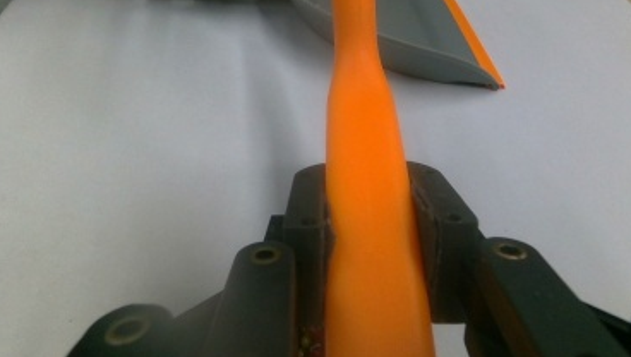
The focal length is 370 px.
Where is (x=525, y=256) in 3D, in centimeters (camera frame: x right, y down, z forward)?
(3.8, 1.4, 6.7)

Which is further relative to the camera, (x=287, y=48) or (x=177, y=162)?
(x=287, y=48)

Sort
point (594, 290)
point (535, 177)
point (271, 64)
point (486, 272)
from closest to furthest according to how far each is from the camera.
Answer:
point (486, 272)
point (594, 290)
point (535, 177)
point (271, 64)

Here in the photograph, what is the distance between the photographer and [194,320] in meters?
0.066

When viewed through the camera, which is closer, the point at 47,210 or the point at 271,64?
the point at 47,210

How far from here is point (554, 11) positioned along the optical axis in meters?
0.310

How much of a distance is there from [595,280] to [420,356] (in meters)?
0.140

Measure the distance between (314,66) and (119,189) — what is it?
0.427 feet

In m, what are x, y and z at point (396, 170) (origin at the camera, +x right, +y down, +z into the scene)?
(0.020, -0.002, 0.090)

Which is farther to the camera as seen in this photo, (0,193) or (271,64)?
(271,64)

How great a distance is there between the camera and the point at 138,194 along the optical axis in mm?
164

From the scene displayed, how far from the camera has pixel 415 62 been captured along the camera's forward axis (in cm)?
22.0

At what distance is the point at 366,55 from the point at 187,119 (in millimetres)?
121

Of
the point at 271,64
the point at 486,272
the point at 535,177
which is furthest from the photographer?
the point at 271,64

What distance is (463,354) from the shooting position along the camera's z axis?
0.431ft

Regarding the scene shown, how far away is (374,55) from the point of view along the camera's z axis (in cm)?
10.5

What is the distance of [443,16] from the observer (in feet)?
0.882

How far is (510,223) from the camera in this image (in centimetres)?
17.2

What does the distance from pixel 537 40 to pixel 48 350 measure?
34.1 cm

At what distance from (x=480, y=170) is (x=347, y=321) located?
0.147 metres

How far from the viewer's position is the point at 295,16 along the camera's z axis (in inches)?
10.28

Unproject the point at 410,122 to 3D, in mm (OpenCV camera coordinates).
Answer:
(54, -31, 207)

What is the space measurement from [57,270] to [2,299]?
17 mm
